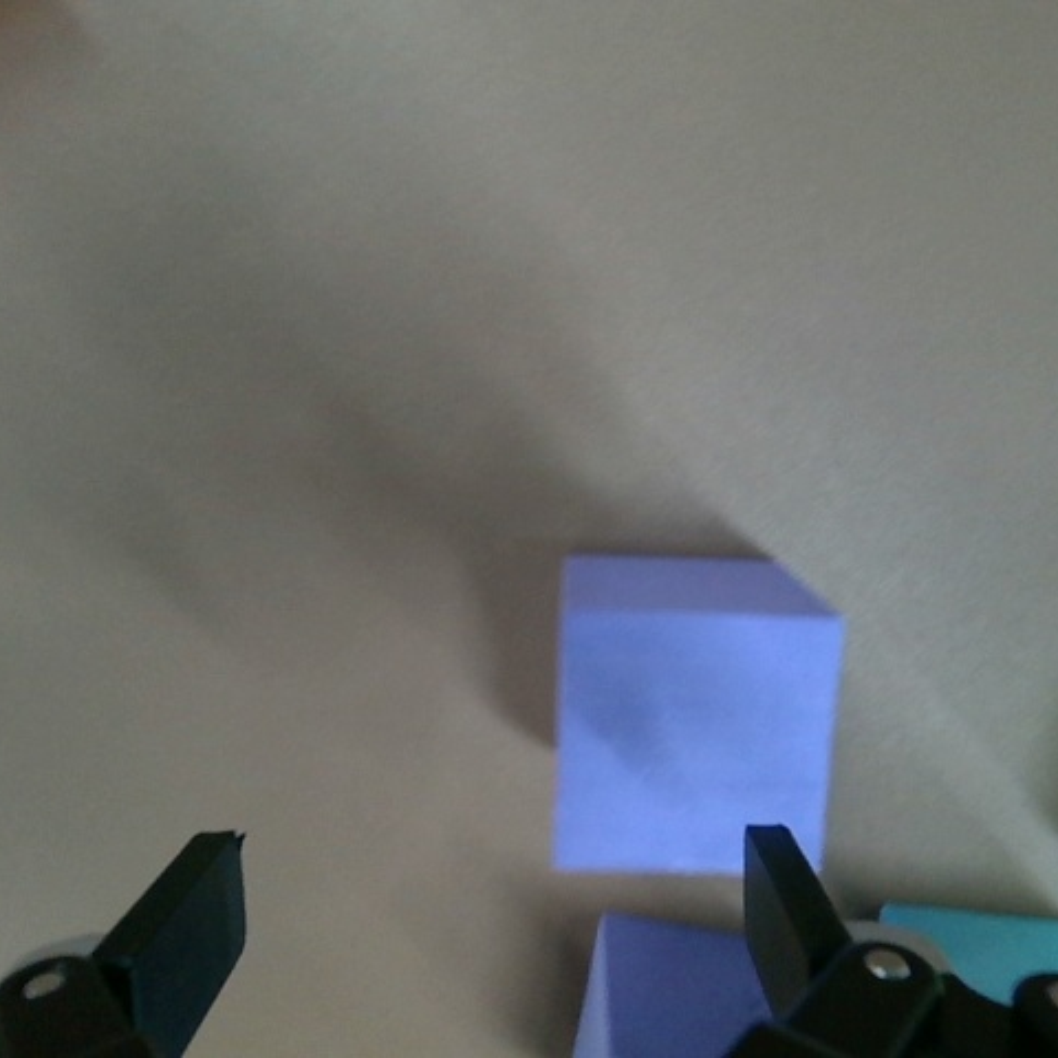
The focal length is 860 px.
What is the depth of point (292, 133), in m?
0.217
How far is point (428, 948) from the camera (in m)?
0.257
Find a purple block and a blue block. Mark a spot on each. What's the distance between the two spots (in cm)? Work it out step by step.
Purple block: at (699, 662), depth ≈ 18.1 cm
Blue block: at (673, 990), depth ≈ 22.8 cm
Difference in the image plane ≈ 9.6 cm
Depth difference = 22.8 − 18.1 = 4.7 cm
Total distance = √(difference in the image plane² + depth difference²) = √(9.6² + 4.7²) = 10.7 cm
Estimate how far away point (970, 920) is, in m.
0.247
